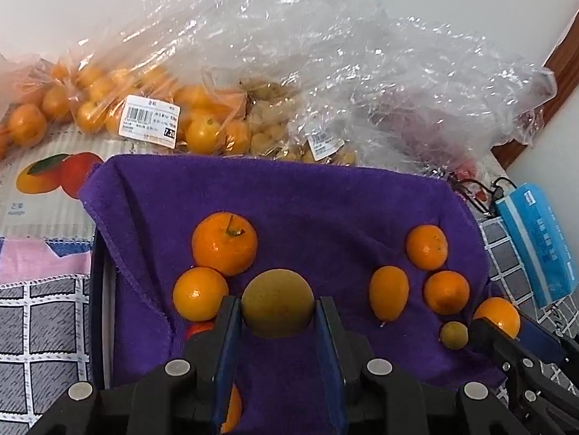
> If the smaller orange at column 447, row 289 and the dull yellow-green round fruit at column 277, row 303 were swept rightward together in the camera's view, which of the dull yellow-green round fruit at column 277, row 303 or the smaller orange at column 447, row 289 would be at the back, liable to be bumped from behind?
The dull yellow-green round fruit.
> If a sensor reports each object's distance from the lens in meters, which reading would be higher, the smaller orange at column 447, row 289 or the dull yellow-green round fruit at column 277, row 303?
The smaller orange.
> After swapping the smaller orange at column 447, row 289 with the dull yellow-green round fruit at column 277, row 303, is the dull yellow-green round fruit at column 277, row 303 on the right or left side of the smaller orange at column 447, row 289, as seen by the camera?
Right.
